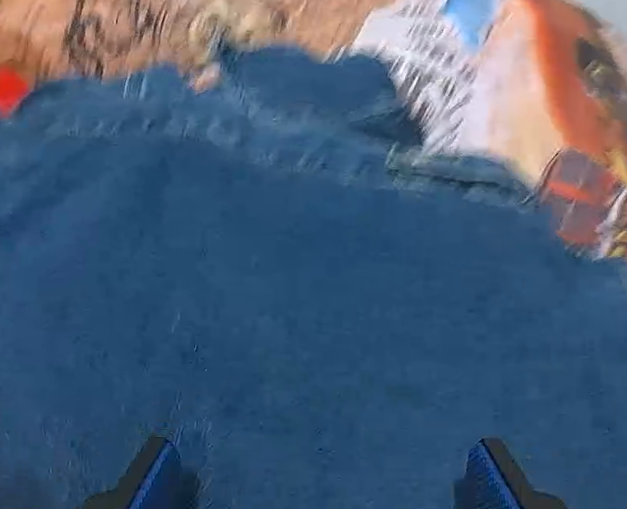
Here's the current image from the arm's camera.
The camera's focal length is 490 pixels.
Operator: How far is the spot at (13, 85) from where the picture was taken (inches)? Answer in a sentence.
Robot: The range from the camera to the spot at (13, 85) is 15.3 inches.
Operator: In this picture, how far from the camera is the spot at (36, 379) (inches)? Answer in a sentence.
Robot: The depth of the spot at (36, 379) is 5.9 inches.
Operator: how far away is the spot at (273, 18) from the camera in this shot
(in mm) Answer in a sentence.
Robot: The distance between the lens and the spot at (273, 18) is 459 millimeters.
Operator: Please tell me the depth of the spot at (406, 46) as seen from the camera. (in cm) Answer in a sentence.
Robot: The spot at (406, 46) has a depth from the camera of 37.2 centimeters.
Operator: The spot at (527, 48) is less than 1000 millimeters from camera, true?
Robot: yes
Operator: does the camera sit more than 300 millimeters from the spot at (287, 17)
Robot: yes
